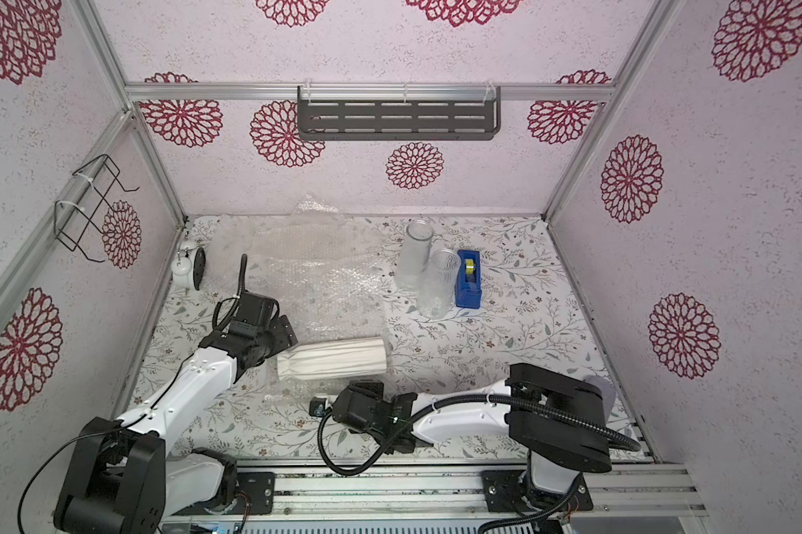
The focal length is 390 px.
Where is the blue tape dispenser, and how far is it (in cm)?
(468, 292), 98.1 cm
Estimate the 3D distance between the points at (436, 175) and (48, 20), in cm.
96.0
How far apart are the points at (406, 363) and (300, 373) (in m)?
0.25
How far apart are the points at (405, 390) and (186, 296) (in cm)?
62.3
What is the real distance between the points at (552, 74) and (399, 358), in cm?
77.4
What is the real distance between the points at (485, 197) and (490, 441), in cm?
72.4
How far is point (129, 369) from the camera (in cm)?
97.0
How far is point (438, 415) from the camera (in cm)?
56.3
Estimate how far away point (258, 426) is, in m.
0.84
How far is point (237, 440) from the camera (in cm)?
82.0
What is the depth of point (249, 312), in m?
0.68
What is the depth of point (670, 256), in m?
0.82
